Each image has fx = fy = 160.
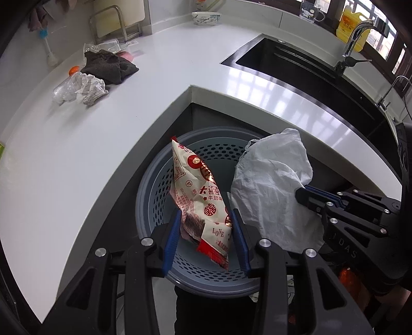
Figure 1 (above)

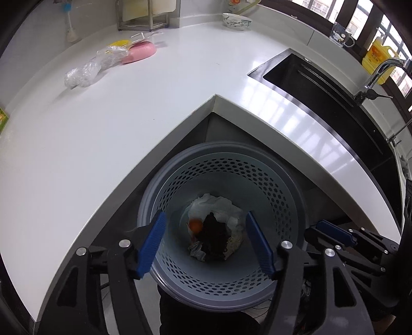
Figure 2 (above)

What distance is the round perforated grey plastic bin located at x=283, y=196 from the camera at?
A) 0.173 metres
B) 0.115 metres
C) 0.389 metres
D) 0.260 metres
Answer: D
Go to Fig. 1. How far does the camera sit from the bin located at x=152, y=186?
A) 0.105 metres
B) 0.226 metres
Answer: B
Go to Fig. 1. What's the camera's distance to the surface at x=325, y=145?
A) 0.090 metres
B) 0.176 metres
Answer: B
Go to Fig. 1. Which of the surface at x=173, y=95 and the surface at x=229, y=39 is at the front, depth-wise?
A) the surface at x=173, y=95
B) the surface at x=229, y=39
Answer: A
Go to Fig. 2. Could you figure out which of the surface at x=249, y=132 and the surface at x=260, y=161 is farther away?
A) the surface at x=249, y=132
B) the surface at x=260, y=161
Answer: B
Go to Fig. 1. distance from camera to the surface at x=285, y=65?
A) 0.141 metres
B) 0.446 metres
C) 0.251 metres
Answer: B
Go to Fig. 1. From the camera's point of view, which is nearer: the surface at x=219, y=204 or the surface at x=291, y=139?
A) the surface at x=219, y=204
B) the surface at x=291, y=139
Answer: A
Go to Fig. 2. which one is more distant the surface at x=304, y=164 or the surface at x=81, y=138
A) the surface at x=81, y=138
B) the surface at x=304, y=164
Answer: B
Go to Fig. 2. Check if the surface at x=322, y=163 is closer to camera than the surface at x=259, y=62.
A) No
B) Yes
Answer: B
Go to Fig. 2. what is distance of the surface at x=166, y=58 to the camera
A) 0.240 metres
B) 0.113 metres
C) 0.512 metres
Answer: A
